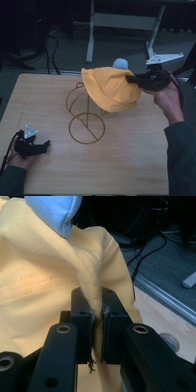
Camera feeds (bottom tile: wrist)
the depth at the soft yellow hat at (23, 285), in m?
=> Approximately 0.124 meters.
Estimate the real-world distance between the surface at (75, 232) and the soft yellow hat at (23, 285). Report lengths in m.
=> Approximately 0.053 meters.
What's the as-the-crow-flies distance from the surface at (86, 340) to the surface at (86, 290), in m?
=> Approximately 0.026 meters.
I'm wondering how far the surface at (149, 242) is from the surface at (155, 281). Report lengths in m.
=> Approximately 0.522 meters.
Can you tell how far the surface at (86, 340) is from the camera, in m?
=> Approximately 0.080 meters.
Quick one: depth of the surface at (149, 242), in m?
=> Approximately 1.737 meters.
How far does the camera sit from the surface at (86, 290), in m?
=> Approximately 0.092 meters.
